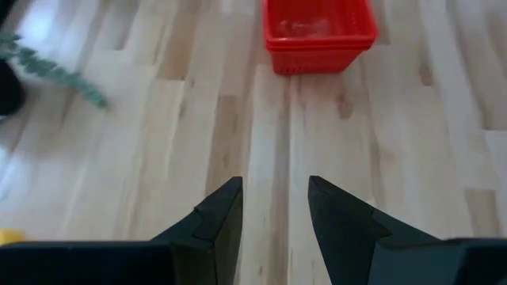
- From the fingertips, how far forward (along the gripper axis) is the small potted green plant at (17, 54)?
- 20.2cm from the fingertips.
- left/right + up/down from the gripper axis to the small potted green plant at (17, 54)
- Shift 27.6cm to the left and 5.4cm up.
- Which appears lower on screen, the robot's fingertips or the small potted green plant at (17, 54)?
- The robot's fingertips are lower in the picture.
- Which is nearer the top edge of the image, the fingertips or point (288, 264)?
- The fingertips are closer to the top edge than point (288, 264).
